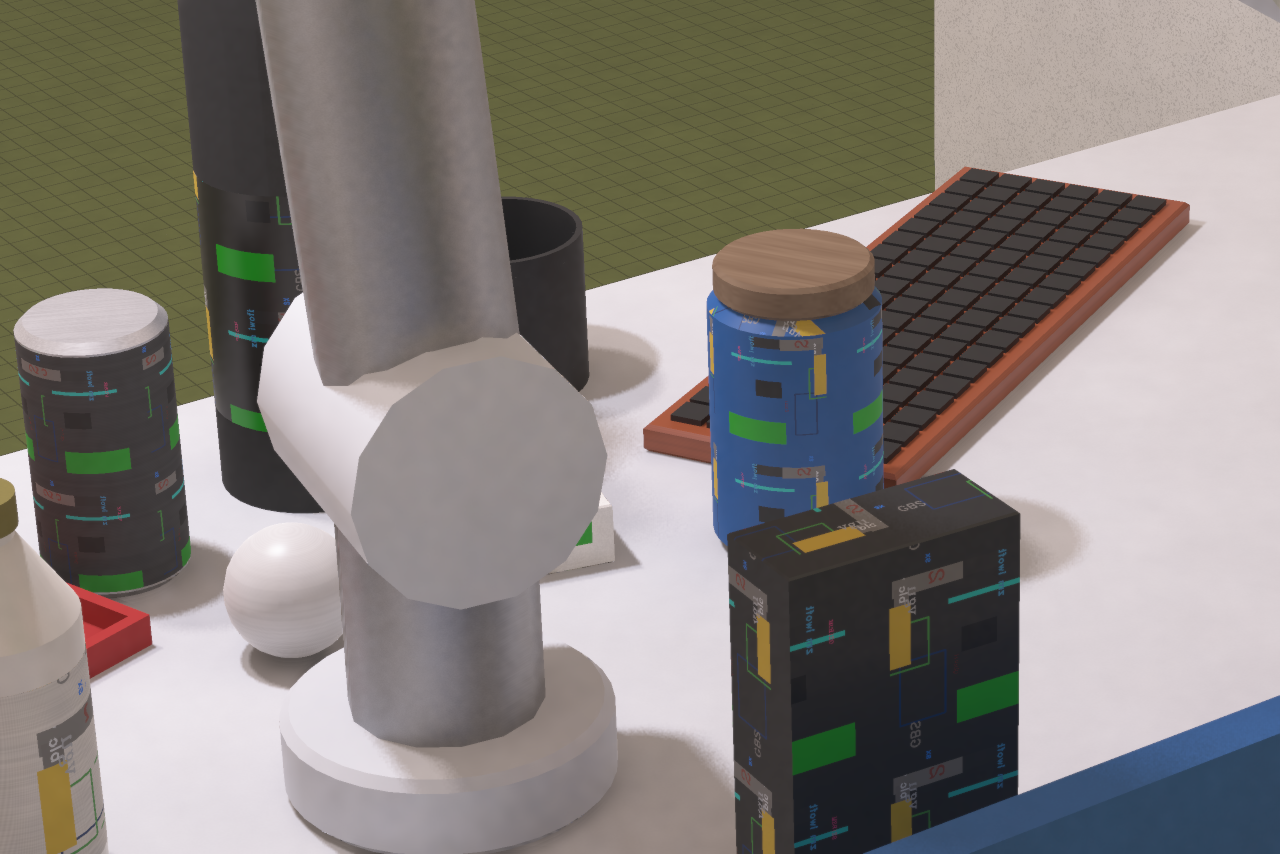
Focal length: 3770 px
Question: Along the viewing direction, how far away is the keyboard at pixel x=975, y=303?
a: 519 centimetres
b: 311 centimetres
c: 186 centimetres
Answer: c: 186 centimetres

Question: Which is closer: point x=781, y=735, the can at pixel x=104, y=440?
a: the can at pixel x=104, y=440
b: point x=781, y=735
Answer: b: point x=781, y=735

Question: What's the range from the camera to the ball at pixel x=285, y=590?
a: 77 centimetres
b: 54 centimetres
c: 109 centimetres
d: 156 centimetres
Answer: d: 156 centimetres

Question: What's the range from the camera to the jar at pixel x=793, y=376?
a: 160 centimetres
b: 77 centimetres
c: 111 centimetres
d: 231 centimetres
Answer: a: 160 centimetres

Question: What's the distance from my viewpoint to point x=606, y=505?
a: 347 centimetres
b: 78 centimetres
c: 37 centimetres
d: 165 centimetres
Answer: d: 165 centimetres

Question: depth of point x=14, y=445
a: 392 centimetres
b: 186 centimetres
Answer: a: 392 centimetres

